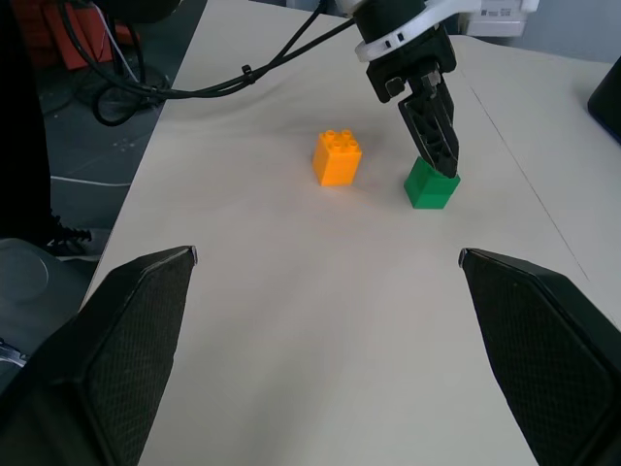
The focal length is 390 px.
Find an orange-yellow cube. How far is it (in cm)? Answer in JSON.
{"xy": [337, 158], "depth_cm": 32.7}
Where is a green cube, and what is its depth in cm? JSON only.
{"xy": [431, 185], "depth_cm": 33.2}
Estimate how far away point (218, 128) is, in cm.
38.0
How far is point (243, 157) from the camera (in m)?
0.361
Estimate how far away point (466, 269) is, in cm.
10.0
